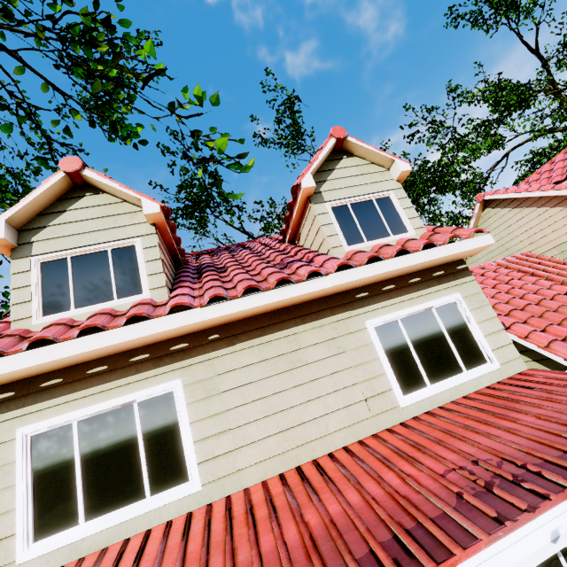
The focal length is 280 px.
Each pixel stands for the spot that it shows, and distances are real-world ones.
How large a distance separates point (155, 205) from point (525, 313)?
905cm

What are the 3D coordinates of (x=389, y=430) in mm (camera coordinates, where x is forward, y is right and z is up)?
(4094, 1529, -2117)

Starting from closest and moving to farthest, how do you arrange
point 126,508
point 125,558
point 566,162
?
point 125,558, point 126,508, point 566,162

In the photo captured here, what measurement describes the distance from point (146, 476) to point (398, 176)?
670 cm

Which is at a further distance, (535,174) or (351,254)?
(535,174)

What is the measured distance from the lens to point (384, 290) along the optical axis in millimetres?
5043

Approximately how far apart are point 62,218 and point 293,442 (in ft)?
16.6

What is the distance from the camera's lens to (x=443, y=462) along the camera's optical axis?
305 centimetres

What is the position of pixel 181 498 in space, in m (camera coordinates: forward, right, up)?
(3.53, -1.27, -2.68)

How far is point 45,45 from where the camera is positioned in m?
15.9

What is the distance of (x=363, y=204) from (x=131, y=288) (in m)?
4.56

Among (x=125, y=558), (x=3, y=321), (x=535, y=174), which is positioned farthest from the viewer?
(x=535, y=174)

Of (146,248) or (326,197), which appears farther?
(326,197)

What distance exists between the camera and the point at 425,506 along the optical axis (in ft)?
8.39

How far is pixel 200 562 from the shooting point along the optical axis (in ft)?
8.61

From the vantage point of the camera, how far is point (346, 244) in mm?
5328

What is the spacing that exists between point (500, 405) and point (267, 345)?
336 centimetres

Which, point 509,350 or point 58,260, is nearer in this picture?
point 58,260

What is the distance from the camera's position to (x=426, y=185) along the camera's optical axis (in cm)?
2198

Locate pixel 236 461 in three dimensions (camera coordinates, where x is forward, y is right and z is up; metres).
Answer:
(3.76, -0.63, -2.35)

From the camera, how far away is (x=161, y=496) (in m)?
3.51

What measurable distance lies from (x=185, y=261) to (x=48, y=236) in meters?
2.78

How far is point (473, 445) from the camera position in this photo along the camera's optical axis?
3217 mm
